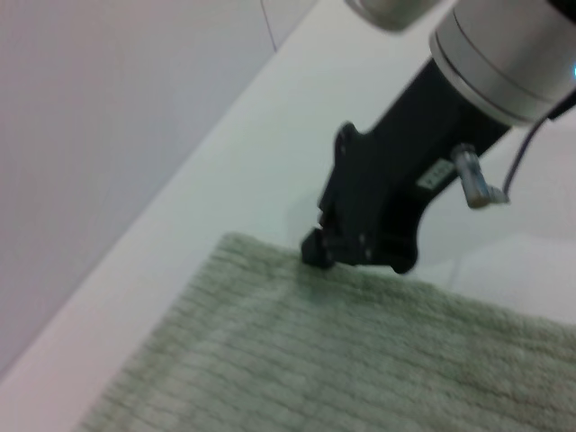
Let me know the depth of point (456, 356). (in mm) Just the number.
274

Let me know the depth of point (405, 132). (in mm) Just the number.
231

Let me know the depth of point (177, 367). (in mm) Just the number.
312

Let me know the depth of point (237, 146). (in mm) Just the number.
457

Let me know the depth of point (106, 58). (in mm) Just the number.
371

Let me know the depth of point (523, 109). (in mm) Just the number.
202

